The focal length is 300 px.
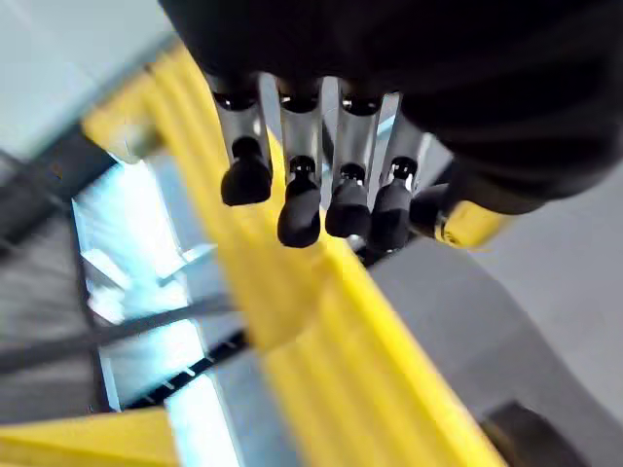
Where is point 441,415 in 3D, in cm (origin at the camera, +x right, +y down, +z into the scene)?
(6.6, 8.9, 16.5)

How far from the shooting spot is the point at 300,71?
0.067 m

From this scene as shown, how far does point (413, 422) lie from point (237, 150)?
0.542 feet

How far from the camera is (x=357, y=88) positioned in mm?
89

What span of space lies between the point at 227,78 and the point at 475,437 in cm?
20.0

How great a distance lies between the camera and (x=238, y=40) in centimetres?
6.6

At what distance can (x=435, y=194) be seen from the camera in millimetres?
105

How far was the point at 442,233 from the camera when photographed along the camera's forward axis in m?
0.106

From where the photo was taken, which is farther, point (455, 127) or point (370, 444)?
point (370, 444)

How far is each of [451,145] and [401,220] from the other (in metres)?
0.050

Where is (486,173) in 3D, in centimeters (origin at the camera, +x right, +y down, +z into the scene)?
(4.2, -2.0, 7.7)

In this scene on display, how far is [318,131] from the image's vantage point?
0.376 ft

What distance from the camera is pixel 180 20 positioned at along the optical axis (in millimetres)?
66

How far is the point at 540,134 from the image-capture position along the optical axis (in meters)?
0.053

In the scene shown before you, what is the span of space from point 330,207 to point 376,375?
116mm

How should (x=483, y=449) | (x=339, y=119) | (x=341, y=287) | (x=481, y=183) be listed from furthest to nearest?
(x=341, y=287) > (x=483, y=449) > (x=339, y=119) > (x=481, y=183)

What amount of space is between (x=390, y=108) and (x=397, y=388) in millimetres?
189

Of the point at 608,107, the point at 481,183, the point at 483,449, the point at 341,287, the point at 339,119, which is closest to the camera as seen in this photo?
the point at 608,107

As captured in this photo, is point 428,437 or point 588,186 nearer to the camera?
point 588,186

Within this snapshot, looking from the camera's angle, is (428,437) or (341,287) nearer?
(428,437)

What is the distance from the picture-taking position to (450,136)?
6.4 centimetres

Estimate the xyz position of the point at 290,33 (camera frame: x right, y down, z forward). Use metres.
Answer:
(-0.005, -0.042, 0.059)

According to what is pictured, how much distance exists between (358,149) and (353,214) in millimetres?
25
